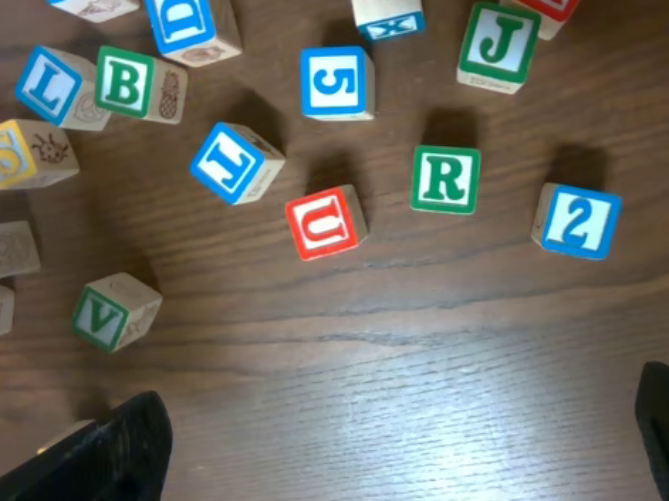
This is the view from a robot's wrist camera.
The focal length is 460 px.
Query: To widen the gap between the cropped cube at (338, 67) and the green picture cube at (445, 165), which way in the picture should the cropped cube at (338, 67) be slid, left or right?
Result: Left.
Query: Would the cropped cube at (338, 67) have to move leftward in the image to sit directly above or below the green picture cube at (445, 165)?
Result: No.
